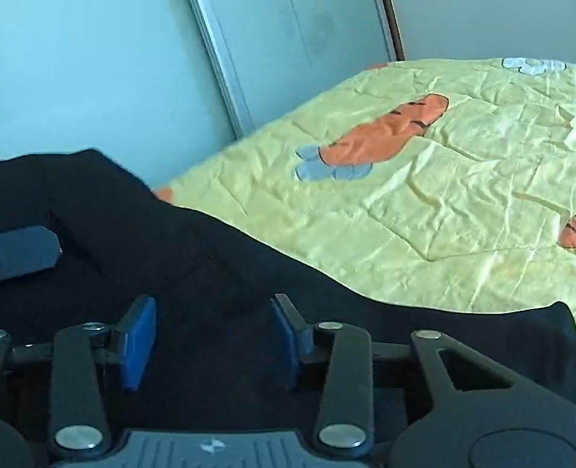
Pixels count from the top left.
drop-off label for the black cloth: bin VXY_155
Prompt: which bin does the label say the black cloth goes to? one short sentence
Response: The black cloth goes to bin VXY_155.

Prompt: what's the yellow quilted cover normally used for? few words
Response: covering a bed

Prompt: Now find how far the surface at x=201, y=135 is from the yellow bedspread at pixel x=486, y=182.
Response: About 29.5 in.

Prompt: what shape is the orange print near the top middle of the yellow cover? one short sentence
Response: It's a long, carrot-like shape.

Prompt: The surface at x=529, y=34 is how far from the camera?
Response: About 45.5 in.

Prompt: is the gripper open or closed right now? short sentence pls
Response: The gripper is open, with a gap between its fingers.

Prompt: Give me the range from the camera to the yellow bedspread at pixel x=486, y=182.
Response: About 13.7 in.

